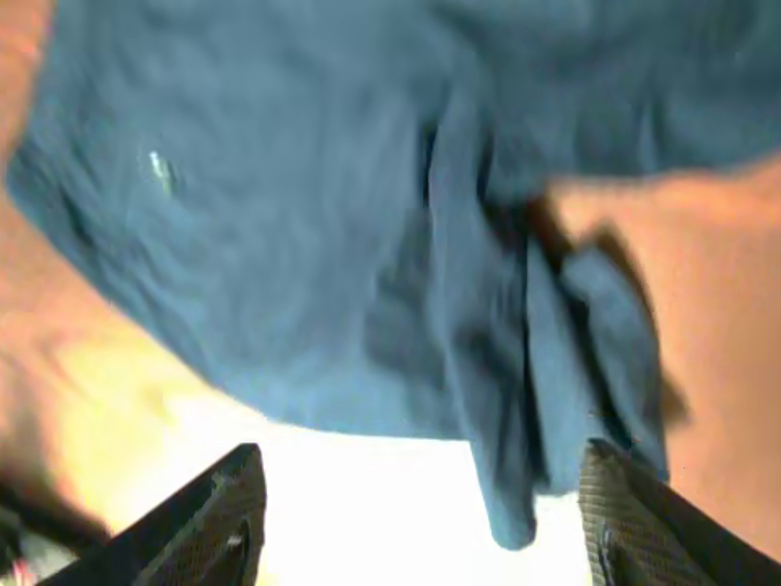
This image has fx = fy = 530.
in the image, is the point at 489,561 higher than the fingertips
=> No.
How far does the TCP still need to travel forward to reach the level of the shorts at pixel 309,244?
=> 23.3 cm along the approach axis.
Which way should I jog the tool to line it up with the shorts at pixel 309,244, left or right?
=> Left, judging by the image.
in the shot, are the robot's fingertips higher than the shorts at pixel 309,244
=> No.
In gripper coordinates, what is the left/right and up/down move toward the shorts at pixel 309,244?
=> Go 6.8 cm to the left and 3.8 cm down.
